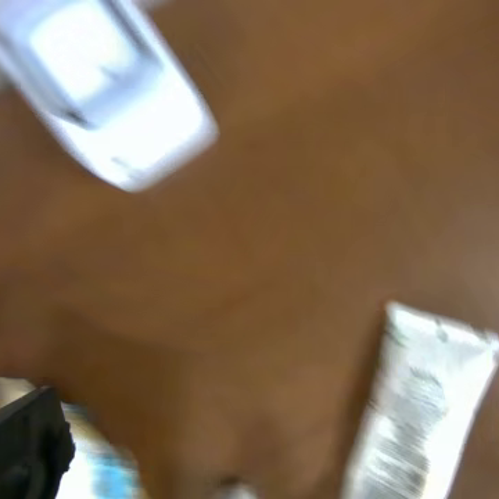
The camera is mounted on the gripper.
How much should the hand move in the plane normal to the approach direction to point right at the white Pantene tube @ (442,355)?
Right: 0.104 m, then down: 0.124 m.
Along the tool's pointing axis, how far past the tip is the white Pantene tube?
Roughly 0.170 m.
